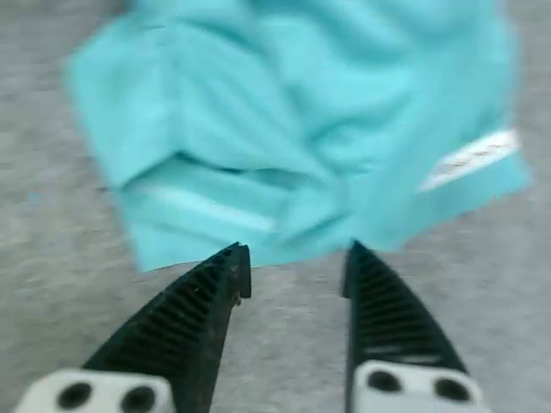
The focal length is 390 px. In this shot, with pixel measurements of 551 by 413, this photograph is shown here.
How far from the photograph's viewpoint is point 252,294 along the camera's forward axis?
0.746 ft

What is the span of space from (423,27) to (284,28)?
6.6cm

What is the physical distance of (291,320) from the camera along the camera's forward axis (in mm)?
241

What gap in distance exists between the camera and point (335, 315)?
24.4 centimetres

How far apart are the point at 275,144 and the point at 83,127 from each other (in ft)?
0.28

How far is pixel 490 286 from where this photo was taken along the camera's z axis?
0.846 feet

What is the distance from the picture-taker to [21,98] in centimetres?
16.2

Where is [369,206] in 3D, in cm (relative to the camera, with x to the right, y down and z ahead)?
(5.4, 0.3, 21.2)

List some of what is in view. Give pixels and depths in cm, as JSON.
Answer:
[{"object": "white label", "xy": [473, 155], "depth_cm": 21.2}]

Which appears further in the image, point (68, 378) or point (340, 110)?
point (340, 110)

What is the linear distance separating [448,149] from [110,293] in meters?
0.20

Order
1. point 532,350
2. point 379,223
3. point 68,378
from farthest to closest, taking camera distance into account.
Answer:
point 532,350 → point 379,223 → point 68,378

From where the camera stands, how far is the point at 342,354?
260mm

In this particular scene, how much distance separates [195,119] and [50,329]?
14.1 cm

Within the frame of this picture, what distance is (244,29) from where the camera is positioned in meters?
0.17

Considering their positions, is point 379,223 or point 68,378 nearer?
point 68,378

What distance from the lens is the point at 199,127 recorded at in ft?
0.59

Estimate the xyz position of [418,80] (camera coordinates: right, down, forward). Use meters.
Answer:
(0.072, -0.058, 0.189)
